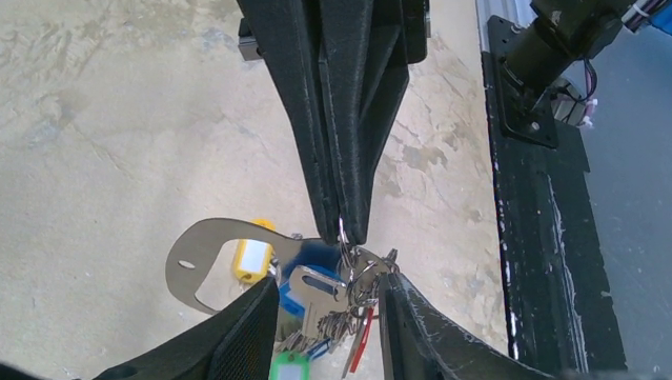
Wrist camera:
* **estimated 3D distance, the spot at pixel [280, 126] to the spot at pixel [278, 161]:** 3.5 centimeters.
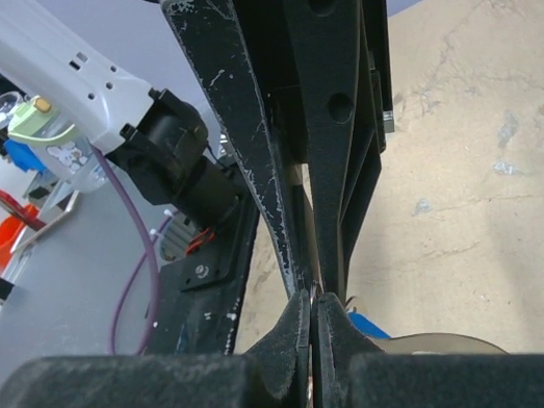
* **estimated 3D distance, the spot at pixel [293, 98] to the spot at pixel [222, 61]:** 2.9 centimeters.
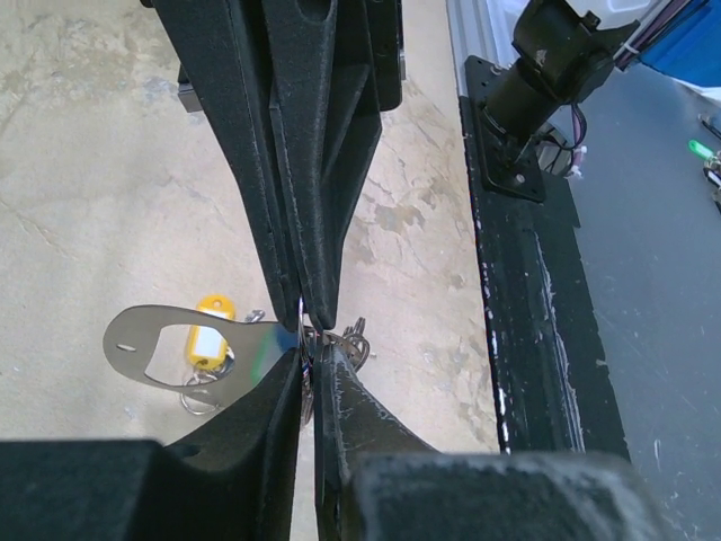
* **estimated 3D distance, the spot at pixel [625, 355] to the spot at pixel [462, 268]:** 16.6 centimeters.
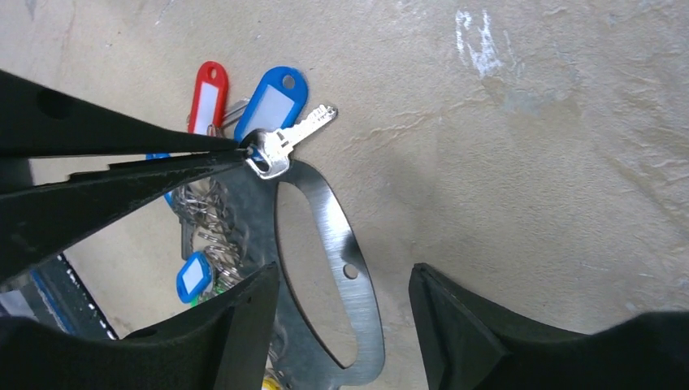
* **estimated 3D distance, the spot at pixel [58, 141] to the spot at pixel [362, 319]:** 14.0 centimeters.
